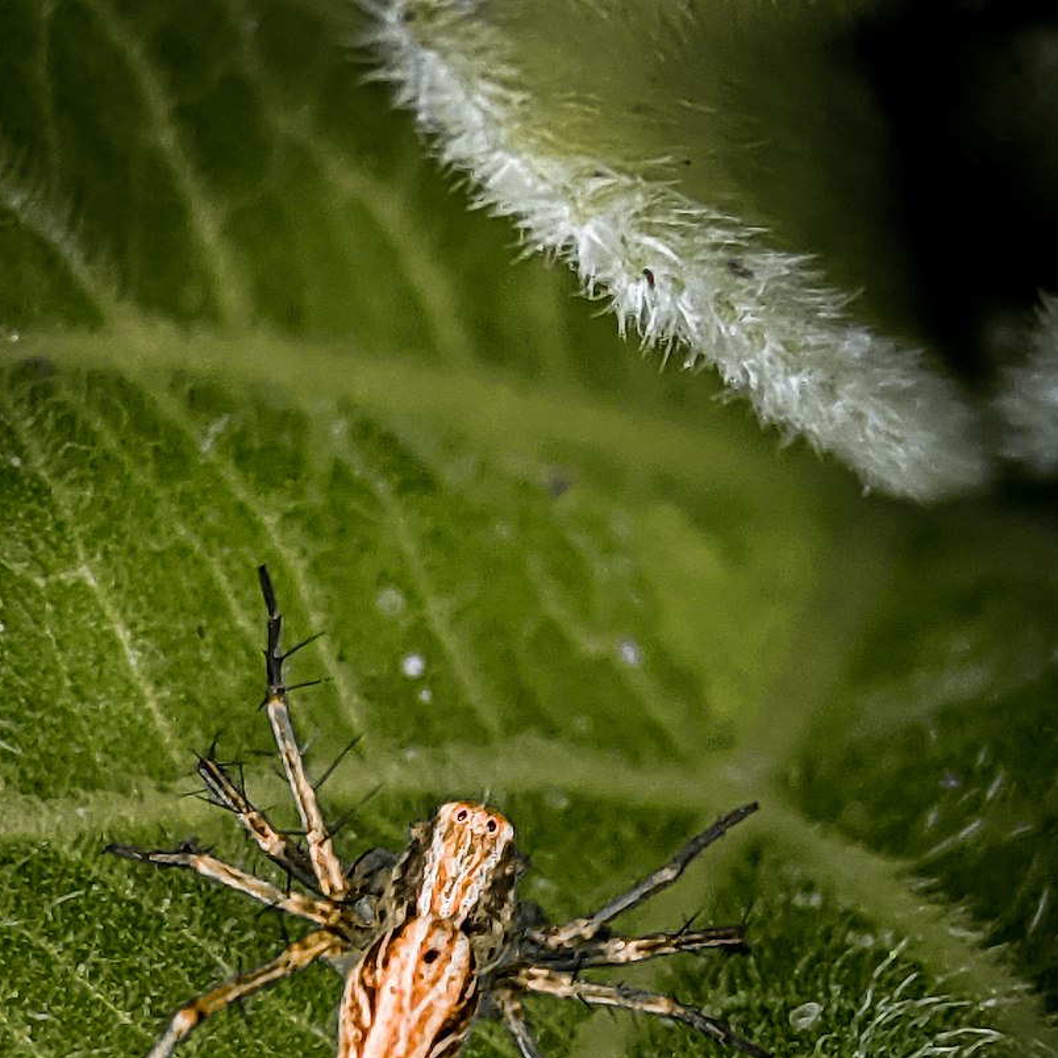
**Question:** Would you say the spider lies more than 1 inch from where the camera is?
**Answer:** Yes.

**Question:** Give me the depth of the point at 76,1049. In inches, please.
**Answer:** 2.0

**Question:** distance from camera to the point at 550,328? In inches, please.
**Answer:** 2.0

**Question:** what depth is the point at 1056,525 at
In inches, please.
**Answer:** 2.0

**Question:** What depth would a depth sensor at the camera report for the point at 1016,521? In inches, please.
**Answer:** 2.0

